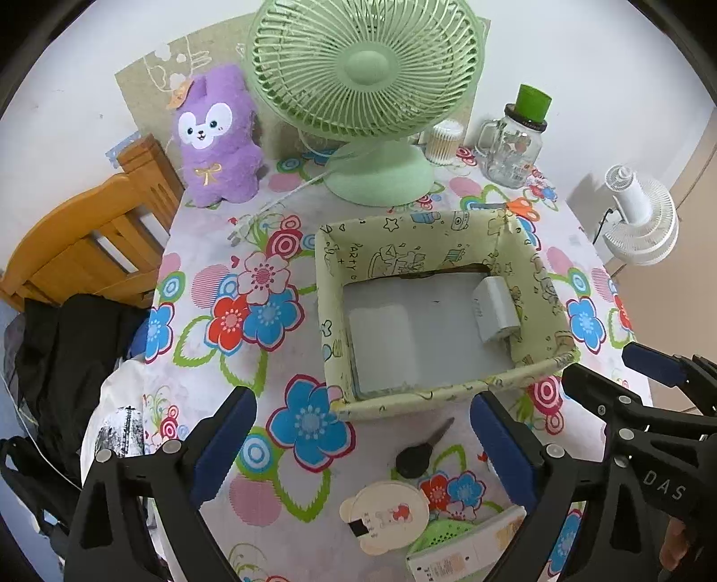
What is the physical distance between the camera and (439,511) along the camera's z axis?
8.15 inches

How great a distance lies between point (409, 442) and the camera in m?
0.24

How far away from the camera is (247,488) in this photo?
0.22 meters

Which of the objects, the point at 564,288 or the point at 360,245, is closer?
the point at 360,245

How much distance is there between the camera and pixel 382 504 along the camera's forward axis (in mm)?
206

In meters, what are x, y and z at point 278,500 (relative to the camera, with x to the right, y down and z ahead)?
(-0.080, 0.183, 0.213)

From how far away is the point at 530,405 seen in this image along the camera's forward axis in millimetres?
247

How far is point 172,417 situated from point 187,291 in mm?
163

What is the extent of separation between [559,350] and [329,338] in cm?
18.7

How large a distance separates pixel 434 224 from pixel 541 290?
11.5 cm

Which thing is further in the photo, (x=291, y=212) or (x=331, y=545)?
(x=291, y=212)

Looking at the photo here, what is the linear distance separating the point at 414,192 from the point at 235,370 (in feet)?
1.10

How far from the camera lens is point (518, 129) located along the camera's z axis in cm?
29.7

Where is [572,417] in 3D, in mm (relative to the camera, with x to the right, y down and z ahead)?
(248, 125, 236)

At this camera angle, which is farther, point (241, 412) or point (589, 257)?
point (589, 257)

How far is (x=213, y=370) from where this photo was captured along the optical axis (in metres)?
0.27

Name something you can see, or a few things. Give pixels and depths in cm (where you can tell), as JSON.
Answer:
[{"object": "green fan", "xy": [365, 90], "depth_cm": 18.0}, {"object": "purple plush toy", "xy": [218, 139], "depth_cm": 28.5}, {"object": "key", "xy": [419, 452], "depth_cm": 23.1}, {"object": "wooden chair", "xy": [90, 233]}]

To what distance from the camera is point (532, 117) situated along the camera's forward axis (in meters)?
0.27
